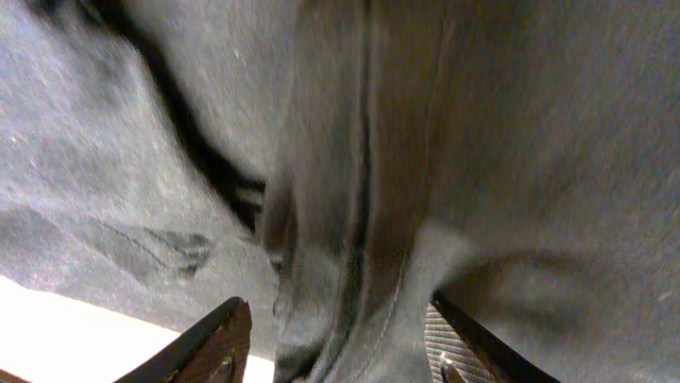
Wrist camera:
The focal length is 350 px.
Which way to the dark fabric at (452, 128) from the tool tip, left or right?
a: left
b: right
Answer: b: right
How much should the hand move up or down, in its own frame, to line up with the dark fabric at (452, 128)?
a: 2.0 inches down
b: 2.0 inches up
Answer: b: 2.0 inches up
